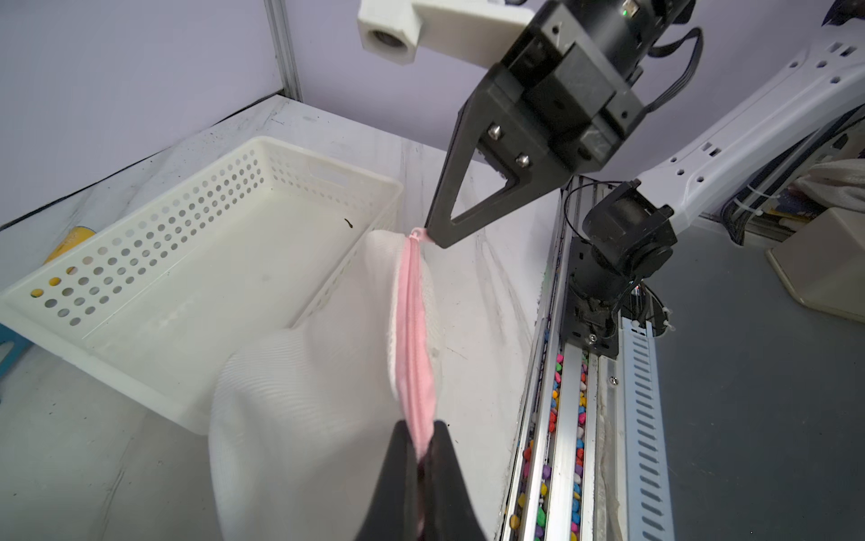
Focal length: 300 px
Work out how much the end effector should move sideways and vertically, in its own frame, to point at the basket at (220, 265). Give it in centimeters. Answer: It's 27.7 centimeters left and 9.7 centimeters down.
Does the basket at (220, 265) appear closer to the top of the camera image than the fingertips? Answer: Yes.
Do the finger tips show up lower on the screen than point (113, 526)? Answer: No.
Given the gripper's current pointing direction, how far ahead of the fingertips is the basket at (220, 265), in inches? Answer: Something like 12.0 inches.
